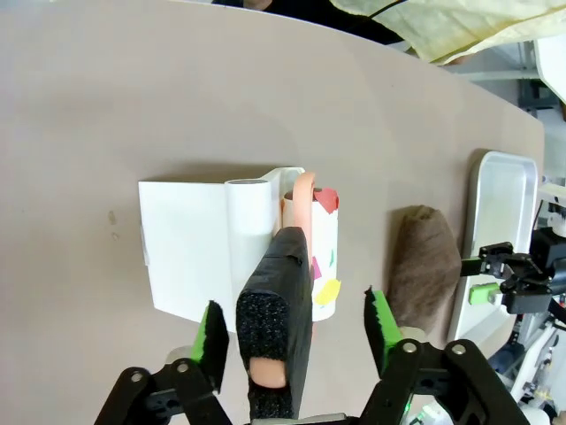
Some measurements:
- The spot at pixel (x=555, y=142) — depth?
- Around 2.675 metres
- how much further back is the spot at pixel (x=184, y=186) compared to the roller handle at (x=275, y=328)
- Around 0.095 metres
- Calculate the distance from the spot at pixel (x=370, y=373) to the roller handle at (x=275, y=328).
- Around 0.370 metres
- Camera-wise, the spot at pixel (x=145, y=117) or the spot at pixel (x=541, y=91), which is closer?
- The spot at pixel (x=145, y=117)
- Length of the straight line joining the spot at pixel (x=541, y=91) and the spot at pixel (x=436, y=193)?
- Around 3.685 metres
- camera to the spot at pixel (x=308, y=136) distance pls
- Around 0.281 metres
